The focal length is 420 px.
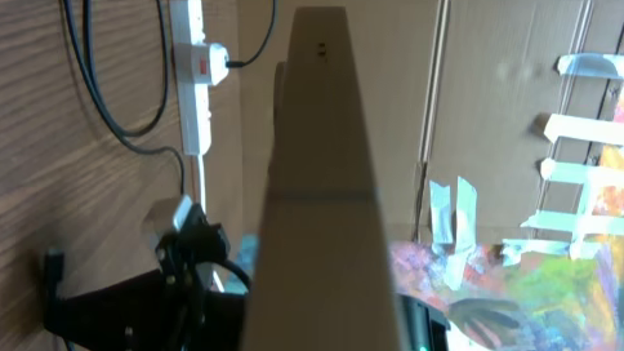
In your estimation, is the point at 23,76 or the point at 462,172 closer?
the point at 23,76

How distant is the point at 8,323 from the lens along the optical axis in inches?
10.52

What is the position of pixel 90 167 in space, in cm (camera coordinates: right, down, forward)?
(-18.4, -0.7, 35.4)

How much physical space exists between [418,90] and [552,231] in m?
0.538

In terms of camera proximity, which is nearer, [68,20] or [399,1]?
[68,20]

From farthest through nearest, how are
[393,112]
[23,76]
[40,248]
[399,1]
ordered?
[393,112] → [399,1] → [40,248] → [23,76]

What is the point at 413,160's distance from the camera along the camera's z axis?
1025 millimetres

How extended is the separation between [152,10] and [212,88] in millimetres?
258

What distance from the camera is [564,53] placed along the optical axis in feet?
2.986

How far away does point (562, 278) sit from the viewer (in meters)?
1.145

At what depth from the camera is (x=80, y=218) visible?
342 millimetres

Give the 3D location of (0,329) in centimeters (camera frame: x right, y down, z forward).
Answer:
(-19.0, 9.4, 26.1)

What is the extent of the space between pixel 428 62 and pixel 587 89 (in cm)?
37.8

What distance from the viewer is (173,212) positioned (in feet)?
0.903

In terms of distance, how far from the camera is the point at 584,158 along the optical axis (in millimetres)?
1005

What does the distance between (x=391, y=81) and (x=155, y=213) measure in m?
0.771

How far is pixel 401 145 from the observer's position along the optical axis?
101.0 centimetres

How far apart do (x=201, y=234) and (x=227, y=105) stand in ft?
1.960

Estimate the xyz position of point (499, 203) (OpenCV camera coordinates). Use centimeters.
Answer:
(48.3, 7.1, 106.0)

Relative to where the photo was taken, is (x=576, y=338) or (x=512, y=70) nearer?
(x=512, y=70)

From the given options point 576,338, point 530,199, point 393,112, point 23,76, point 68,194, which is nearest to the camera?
point 23,76

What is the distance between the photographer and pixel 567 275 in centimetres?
114.0

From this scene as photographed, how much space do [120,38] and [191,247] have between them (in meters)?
0.234
